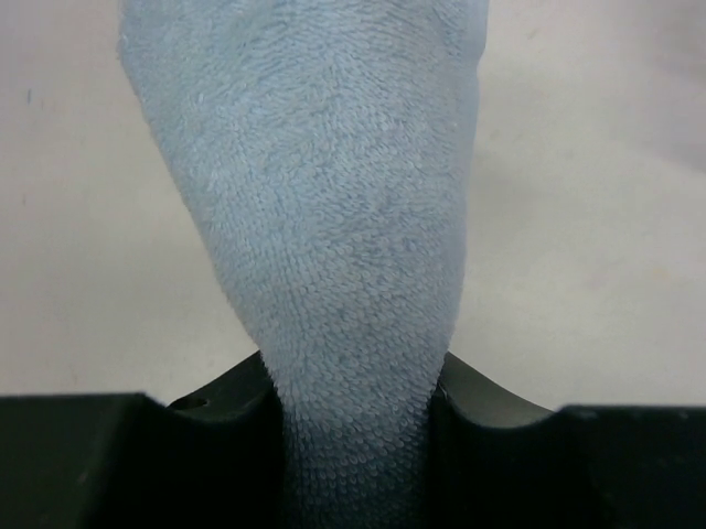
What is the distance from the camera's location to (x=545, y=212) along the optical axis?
0.787 feet

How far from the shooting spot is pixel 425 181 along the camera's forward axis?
89 mm

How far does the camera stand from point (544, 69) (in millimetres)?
245

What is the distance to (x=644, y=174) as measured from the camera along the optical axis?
238mm

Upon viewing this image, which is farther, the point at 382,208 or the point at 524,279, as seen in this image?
the point at 524,279

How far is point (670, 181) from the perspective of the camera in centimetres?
23.7

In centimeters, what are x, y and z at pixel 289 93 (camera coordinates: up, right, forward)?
(3.4, -1.4, 8.2)

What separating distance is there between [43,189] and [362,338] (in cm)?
26.9

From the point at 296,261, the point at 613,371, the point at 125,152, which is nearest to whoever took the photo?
the point at 296,261

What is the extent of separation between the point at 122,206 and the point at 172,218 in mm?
32

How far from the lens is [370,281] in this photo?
0.082 meters

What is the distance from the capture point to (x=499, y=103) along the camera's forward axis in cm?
24.5

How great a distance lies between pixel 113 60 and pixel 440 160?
0.260 metres

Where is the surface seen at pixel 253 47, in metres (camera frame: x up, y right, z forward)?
(0.043, -0.021, 0.083)

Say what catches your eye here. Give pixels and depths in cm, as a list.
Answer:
- blue towel [331, 220]: 8.1 cm

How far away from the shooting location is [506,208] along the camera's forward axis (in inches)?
9.51
